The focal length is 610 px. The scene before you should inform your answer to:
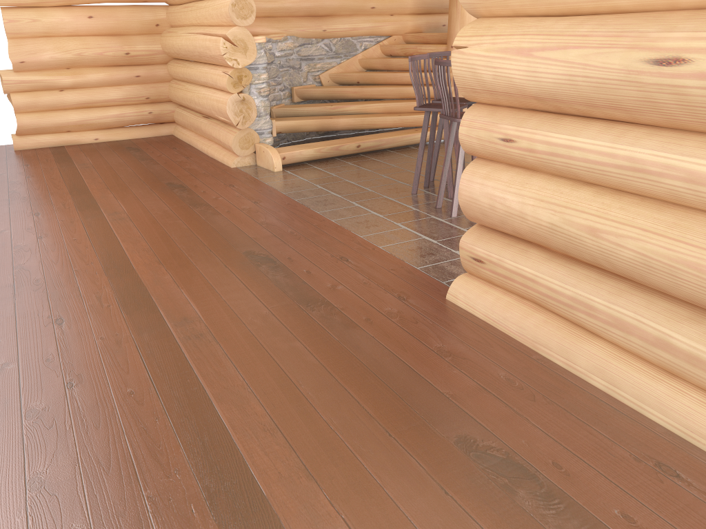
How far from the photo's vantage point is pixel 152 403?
284cm

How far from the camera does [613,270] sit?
2.78m

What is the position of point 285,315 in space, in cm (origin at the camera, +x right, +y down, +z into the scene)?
(-41, 31, 366)

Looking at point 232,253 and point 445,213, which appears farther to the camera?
point 445,213

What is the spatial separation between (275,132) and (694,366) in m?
6.22

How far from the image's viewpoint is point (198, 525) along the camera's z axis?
214 centimetres

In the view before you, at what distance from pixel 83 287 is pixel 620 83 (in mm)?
3474

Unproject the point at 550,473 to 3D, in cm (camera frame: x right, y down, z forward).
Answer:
(75, 80, 233)

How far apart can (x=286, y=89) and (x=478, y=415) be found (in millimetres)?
7067

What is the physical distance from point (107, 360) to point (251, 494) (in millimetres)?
1369

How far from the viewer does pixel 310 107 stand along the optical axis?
841 cm

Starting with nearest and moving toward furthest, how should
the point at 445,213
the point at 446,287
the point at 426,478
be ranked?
the point at 426,478
the point at 446,287
the point at 445,213

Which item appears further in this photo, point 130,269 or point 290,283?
point 130,269

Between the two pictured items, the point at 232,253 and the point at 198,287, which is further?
the point at 232,253

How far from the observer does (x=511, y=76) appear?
303 cm

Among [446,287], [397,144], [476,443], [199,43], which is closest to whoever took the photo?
[476,443]

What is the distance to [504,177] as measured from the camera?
331cm

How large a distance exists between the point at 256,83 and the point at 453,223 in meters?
3.48

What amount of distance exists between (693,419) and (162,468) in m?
2.14

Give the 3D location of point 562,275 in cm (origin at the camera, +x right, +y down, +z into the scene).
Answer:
(105, 6, 307)

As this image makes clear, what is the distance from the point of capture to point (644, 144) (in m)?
2.52

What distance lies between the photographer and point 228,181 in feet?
22.6

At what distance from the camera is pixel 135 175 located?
24.0ft
